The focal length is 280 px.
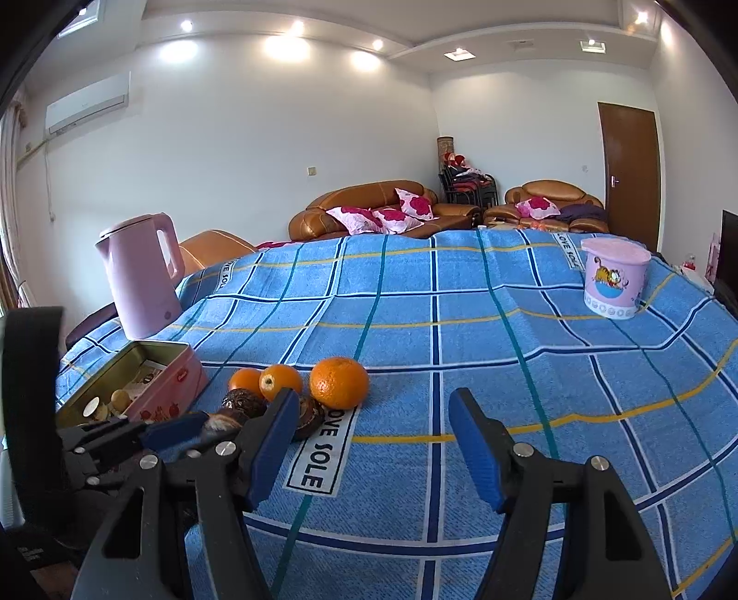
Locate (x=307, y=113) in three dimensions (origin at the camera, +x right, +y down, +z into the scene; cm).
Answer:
(-66.1, -208.3, 228.2)

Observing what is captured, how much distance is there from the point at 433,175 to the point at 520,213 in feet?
5.422

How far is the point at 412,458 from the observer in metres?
0.167

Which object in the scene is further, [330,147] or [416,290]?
[330,147]

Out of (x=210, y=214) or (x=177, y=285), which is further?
(x=210, y=214)

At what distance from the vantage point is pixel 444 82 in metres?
3.232

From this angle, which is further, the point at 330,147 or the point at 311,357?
the point at 330,147

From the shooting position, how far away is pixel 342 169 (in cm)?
278.1

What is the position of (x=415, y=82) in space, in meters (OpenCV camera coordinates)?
(0.651, -3.554, 3.144)

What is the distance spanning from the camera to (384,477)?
6.17 inches

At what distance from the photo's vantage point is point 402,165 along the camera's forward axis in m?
3.378

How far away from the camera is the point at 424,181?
12.231 feet

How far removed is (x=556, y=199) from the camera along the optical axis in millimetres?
2740

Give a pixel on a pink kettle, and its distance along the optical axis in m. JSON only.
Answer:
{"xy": [139, 277], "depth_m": 0.367}

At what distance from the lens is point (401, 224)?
2.491 m

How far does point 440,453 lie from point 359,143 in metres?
3.398

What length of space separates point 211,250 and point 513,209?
3.107 m

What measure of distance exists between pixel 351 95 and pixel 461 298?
11.135 ft
